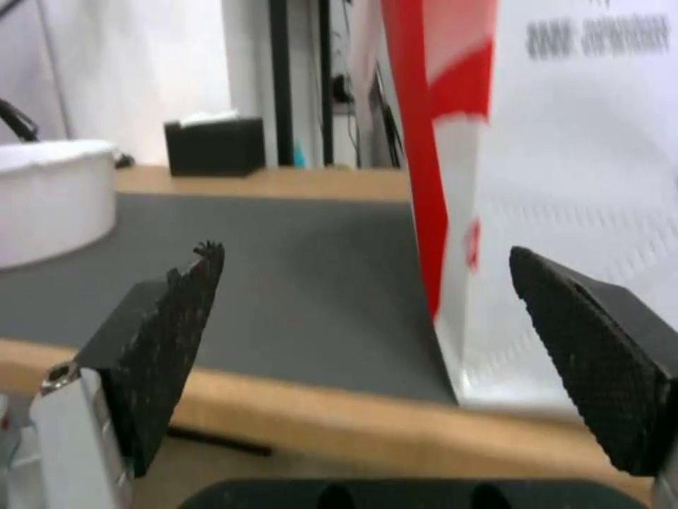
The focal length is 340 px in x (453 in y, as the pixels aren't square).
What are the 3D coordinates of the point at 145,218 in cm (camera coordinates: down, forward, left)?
(-4.6, 56.3, 32.4)

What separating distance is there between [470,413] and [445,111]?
0.156 meters

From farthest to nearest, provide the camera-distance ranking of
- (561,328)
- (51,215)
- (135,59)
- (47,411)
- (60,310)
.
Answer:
(135,59) → (51,215) → (60,310) → (561,328) → (47,411)

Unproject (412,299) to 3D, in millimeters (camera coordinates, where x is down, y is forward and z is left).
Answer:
(34, 355, -73)

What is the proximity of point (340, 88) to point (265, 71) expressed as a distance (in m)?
1.082

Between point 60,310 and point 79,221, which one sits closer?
point 60,310

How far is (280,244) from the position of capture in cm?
46.6

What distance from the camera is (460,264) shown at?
228mm

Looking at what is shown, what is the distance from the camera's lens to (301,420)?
0.830ft

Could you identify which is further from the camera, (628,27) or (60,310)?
(60,310)

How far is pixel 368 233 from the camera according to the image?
1.619ft

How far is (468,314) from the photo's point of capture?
9.07 inches

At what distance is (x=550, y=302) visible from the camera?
0.104 meters

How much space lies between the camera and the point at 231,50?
88.1 centimetres

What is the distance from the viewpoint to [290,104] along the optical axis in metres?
1.000

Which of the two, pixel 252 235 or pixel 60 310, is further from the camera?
pixel 252 235

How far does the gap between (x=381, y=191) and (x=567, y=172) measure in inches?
18.49

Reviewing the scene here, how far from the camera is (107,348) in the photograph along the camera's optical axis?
0.250ft

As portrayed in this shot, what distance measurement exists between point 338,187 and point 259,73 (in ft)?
1.641

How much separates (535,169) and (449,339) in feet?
0.344

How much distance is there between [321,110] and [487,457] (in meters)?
1.436

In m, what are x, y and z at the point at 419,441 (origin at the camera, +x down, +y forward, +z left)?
(0.096, 0.238, -0.054)

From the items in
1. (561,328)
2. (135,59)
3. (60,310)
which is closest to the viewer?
(561,328)
